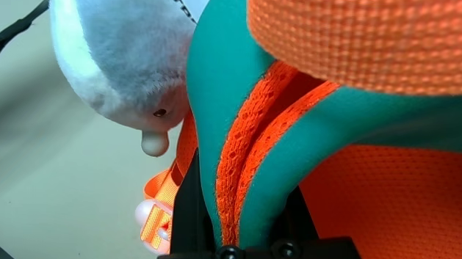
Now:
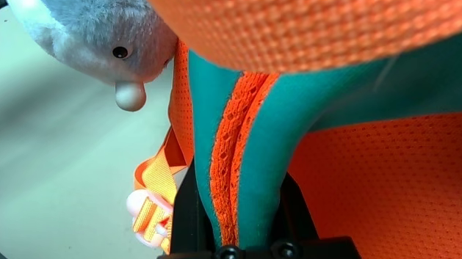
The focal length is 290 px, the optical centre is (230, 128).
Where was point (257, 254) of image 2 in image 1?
on the gripper
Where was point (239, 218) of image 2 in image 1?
moved
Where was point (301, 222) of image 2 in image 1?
on the gripper
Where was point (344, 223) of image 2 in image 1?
out of view
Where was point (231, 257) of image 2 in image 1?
on the gripper
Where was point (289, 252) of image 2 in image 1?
on the gripper
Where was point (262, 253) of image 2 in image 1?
on the gripper
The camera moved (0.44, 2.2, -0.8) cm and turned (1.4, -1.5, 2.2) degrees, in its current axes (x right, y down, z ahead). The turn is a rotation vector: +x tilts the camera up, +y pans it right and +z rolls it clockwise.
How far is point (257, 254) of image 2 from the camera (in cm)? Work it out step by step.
Same point in image 1: it moves with the camera, so can't triangulate
Depth ≈ 7.0 cm
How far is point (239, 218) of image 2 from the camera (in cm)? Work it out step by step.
Same point in image 1: it moved, so can't triangulate
Depth ≈ 7.9 cm
